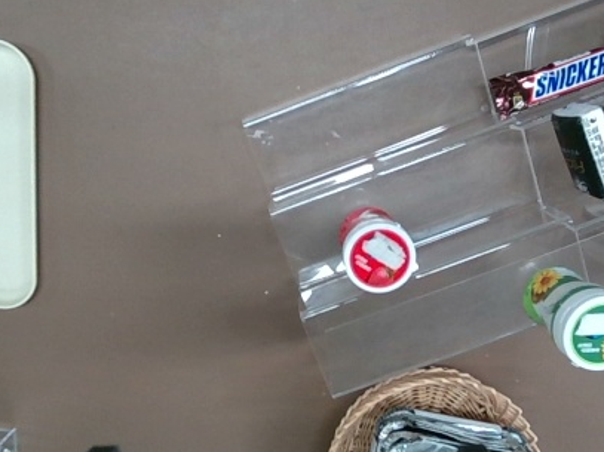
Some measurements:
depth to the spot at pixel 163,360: 624 millimetres
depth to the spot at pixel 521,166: 572 millimetres
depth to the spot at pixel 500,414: 590 millimetres
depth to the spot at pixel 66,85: 570 millimetres
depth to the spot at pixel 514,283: 493 millimetres
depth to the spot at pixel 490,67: 553 millimetres
